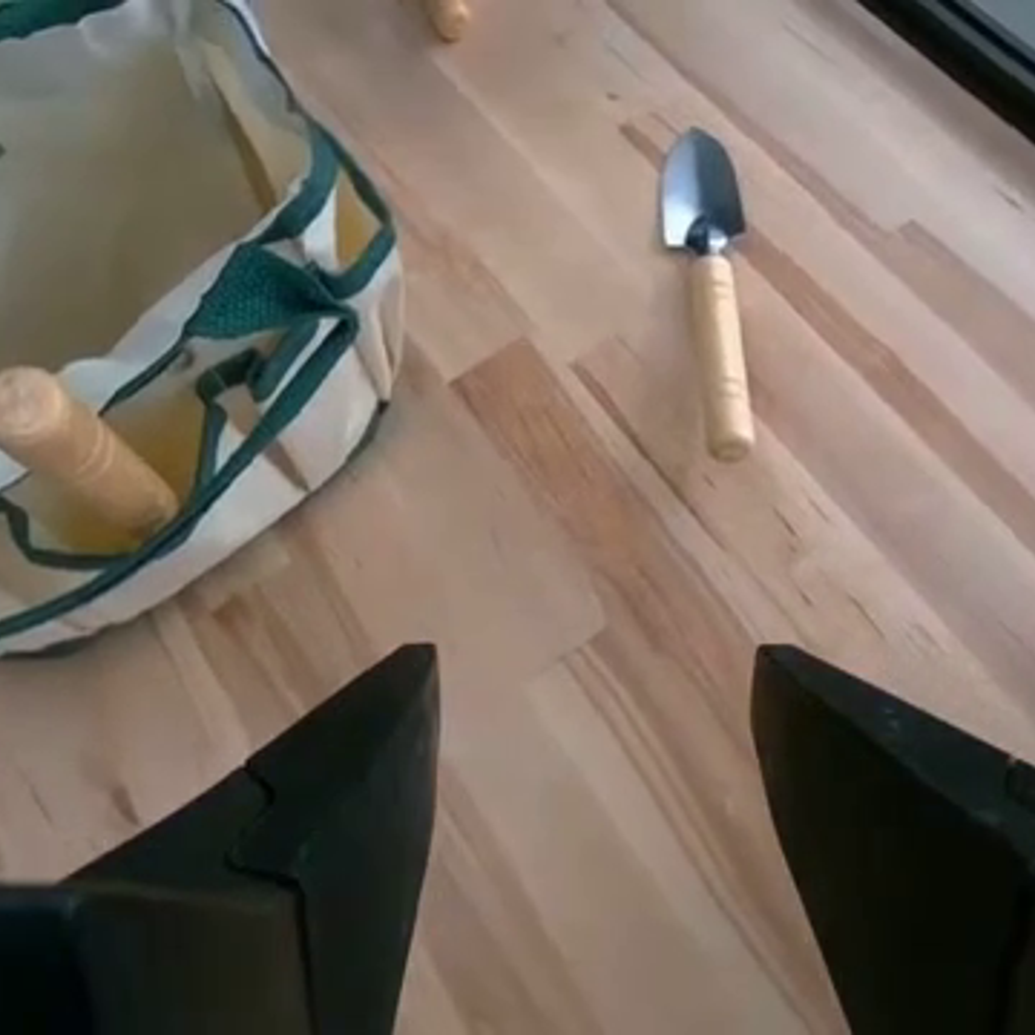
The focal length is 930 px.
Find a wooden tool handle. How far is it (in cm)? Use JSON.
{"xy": [41, 426], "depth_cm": 17.1}
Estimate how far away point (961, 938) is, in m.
0.065
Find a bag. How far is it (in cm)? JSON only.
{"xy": [50, 191], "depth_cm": 30.3}
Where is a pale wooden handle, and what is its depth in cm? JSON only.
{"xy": [714, 277], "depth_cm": 37.7}
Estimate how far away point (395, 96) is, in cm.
44.1
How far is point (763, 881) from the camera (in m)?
0.298
